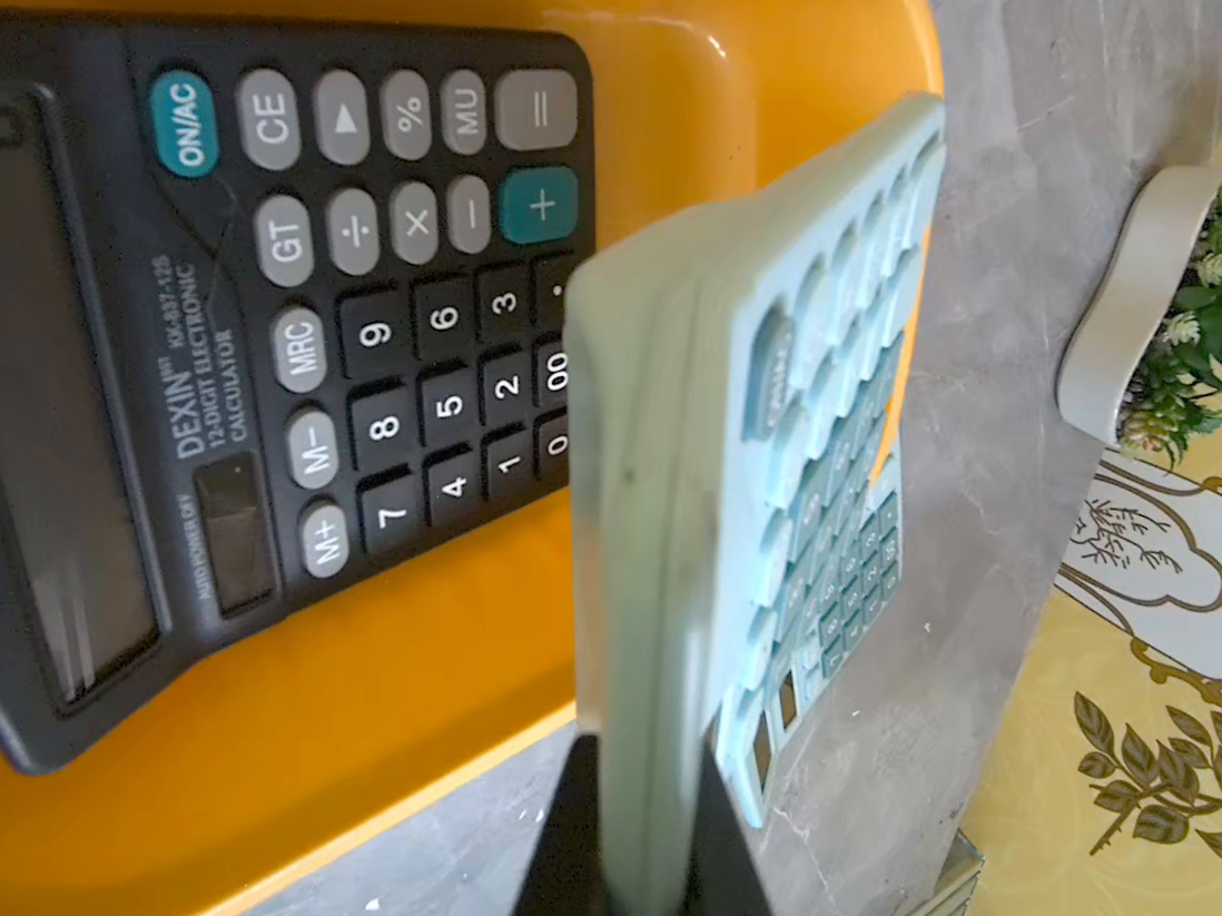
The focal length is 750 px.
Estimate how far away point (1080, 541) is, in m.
0.638
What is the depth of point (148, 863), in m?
0.135
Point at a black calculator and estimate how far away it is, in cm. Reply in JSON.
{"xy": [194, 256], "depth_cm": 13.5}
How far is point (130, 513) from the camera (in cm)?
13.8
